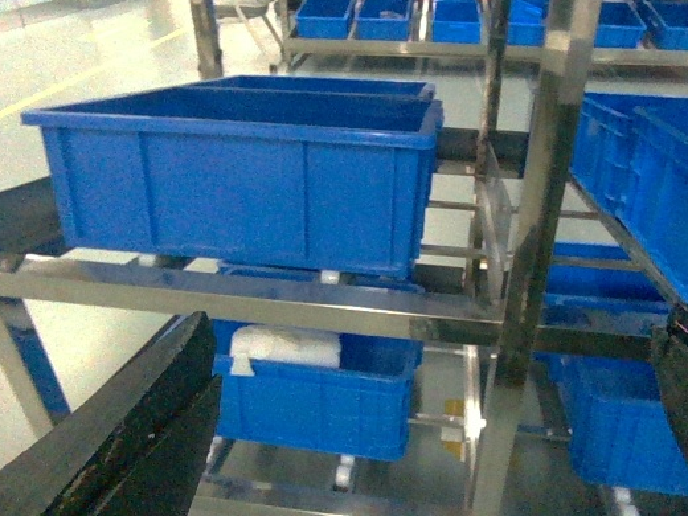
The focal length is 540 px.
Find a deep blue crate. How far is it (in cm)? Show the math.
Position in the image: (285, 179)
Endpoints: (48, 154), (429, 190)
Apparent size = √((429 - 48)² + (190 - 154)²) = 383 px
Physical size ≈ 44.4 cm
Distance = focal length · physical size / apparent size = 540 · 44.4 / 383 = 62.6 cm
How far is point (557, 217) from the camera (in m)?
0.49
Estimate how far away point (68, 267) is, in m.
0.63
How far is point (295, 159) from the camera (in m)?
0.58
